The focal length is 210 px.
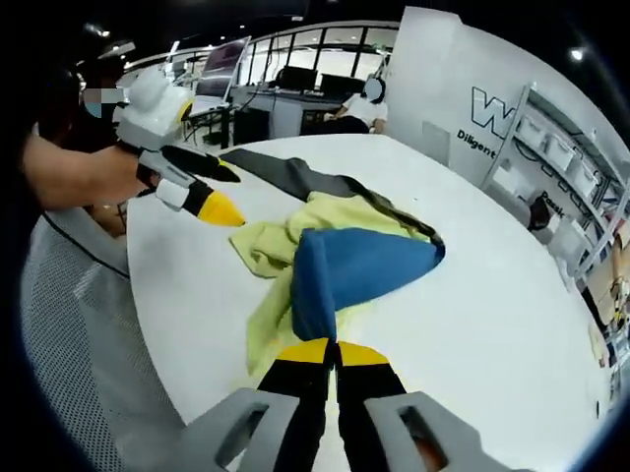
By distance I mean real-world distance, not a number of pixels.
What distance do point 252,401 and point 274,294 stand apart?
0.170 meters

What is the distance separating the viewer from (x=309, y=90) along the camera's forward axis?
2.343 meters

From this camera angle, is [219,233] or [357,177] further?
[357,177]

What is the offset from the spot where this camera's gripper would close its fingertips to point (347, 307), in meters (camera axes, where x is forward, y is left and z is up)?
(0.107, -0.012, -0.015)

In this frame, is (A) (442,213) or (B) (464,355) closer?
(B) (464,355)

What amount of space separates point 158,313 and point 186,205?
141 millimetres

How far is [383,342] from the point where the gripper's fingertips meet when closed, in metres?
0.113

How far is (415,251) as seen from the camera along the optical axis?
301 mm

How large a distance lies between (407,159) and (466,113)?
1.974m

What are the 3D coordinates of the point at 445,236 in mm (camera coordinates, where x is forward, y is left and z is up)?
(396, -252, 22)

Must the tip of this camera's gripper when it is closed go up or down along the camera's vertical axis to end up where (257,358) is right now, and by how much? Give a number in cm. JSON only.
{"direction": "down", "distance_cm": 5.4}

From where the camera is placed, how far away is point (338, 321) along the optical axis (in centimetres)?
22.3

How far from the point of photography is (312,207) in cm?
32.1

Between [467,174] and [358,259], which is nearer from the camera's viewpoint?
[358,259]

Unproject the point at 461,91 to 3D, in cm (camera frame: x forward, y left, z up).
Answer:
(151.9, -154.2, 179.4)

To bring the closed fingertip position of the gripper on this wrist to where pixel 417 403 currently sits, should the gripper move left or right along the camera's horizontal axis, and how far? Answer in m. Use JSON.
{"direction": "right", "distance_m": 0.018}

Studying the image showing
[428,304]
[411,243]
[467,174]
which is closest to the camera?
[428,304]

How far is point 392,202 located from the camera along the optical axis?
0.445 meters

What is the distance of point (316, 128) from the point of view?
6.403 ft

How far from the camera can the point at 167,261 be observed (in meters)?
0.228

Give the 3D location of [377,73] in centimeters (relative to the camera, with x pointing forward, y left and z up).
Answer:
(178.4, -59.1, 207.0)

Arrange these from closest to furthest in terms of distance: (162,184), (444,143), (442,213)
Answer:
(162,184) < (442,213) < (444,143)

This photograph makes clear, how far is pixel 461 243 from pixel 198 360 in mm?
504

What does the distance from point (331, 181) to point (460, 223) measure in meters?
0.347

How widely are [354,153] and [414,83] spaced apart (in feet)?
7.202

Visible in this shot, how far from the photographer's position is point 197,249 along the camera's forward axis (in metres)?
0.254

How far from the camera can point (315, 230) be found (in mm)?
296
